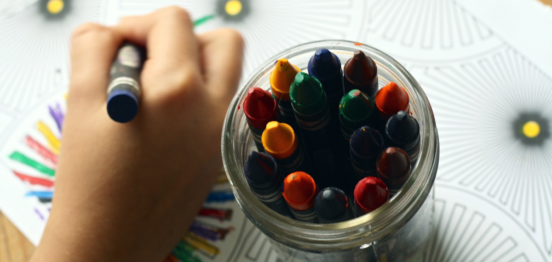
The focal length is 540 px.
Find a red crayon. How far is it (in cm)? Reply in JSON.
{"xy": [259, 112], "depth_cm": 16.6}
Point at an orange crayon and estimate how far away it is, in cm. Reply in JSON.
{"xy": [283, 88], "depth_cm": 16.9}
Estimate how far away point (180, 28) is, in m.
0.249
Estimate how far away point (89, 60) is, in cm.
24.5
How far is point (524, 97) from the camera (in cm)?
22.9
